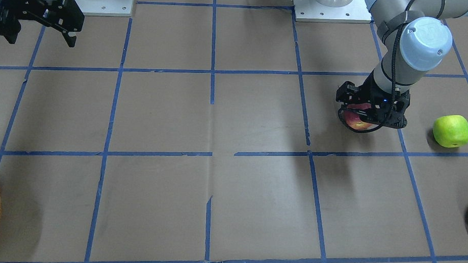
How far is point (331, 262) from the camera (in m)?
0.745
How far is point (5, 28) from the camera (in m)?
0.401
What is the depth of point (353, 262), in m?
0.745
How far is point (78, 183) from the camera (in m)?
0.802
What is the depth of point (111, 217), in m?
0.770
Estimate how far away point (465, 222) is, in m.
0.800
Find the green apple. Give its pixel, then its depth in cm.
(448, 131), 84.1 cm
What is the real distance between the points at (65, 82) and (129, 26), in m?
0.240
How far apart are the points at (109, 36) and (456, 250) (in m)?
1.014
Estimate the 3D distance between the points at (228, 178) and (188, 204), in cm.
10.7
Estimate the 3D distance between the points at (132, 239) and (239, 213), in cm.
23.2
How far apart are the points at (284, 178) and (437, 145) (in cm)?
39.8
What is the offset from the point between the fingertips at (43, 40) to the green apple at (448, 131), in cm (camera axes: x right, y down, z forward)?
80.9, 16.9, 27.5
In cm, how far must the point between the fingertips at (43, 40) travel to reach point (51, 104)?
38.6
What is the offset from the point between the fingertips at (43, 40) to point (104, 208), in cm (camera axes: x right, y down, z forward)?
1.8, 33.2, 20.9
